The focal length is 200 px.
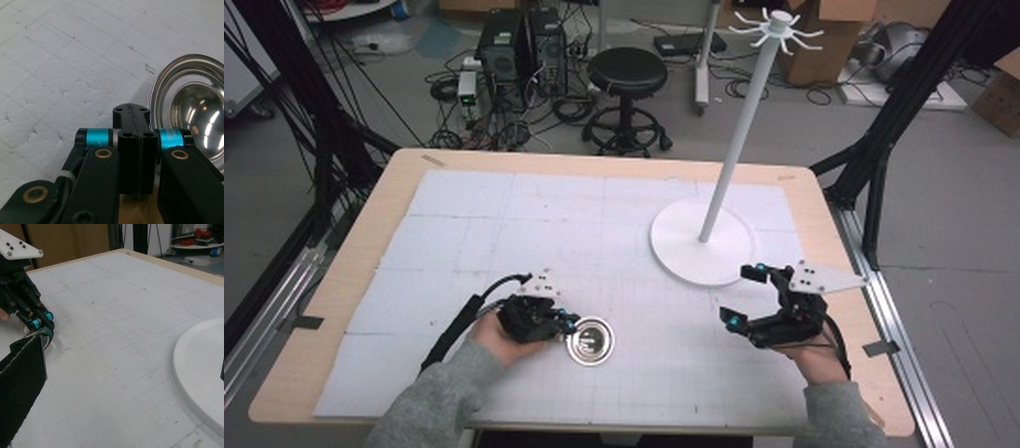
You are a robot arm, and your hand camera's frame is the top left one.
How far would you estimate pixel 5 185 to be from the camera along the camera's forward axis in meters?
0.093

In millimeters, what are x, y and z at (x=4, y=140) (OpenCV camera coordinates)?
(-55, 14, 102)

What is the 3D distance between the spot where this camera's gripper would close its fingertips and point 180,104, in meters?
0.031

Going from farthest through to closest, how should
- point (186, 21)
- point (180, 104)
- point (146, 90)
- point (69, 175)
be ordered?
1. point (186, 21)
2. point (146, 90)
3. point (180, 104)
4. point (69, 175)

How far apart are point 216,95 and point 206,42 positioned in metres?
0.070

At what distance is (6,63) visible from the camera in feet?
0.401

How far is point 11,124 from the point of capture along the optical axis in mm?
106

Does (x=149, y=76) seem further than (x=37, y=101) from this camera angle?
Yes

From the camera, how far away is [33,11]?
5.72 inches

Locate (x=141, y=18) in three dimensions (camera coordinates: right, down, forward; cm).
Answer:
(2.3, -7.4, 16.0)

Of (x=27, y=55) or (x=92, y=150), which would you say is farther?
(x=27, y=55)

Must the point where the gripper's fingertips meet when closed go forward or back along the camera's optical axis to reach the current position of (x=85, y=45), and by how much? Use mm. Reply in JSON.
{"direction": "forward", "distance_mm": 25}

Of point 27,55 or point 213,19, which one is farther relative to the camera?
point 213,19

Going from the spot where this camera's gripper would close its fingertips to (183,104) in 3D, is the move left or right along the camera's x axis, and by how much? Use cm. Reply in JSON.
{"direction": "right", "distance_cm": 3.0}

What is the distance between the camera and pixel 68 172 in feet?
0.215

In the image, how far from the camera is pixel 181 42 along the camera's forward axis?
0.506ft

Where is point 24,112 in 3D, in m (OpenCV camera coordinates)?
(-0.048, 0.000, 0.110)

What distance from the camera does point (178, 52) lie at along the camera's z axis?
149 mm

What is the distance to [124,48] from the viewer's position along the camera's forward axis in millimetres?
142

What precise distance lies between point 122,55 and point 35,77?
2.31 inches

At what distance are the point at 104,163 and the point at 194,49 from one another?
0.128 m

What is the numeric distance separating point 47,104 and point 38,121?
0.45 inches

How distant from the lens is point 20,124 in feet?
0.351

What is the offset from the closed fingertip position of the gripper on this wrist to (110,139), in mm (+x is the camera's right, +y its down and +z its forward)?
(-9, 3, -38)

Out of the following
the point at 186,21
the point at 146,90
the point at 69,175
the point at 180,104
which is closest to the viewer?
the point at 69,175

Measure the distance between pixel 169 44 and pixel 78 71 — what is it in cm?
7.2

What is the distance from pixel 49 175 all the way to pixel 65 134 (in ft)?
0.071
